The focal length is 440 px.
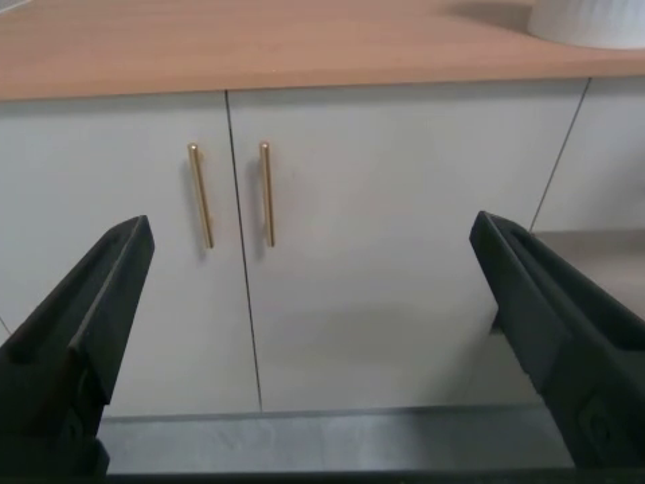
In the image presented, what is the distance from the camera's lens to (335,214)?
57.0 centimetres

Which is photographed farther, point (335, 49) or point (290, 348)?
point (290, 348)

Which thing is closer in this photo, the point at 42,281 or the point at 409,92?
the point at 409,92

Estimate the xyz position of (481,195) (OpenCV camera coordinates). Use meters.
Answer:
(0.205, -0.060, 0.585)

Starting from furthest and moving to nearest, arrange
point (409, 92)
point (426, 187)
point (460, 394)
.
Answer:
1. point (460, 394)
2. point (426, 187)
3. point (409, 92)

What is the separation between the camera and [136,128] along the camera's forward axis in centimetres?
45.8

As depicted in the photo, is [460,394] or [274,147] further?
[460,394]

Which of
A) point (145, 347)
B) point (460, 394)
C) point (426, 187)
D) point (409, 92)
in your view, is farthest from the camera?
point (460, 394)

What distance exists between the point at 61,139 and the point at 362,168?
0.34 meters

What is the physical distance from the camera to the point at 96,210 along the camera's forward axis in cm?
51.6

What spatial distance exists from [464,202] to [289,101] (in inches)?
10.64

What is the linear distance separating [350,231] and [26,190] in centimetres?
40.7

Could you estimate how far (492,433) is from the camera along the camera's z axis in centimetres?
95.6

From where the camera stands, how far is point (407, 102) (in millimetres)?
484

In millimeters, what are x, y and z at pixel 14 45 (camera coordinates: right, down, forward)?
(-406, -260, 534)

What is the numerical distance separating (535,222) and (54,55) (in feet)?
2.16

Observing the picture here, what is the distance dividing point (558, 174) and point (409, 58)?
0.813 ft

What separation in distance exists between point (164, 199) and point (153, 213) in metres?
0.03

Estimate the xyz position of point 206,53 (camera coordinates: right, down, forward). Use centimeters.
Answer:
(-13.9, -22.4, 50.6)

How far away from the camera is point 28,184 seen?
483mm

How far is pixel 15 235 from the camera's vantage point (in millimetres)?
524

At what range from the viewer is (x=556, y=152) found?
55.7 centimetres

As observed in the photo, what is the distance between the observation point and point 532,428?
3.192ft
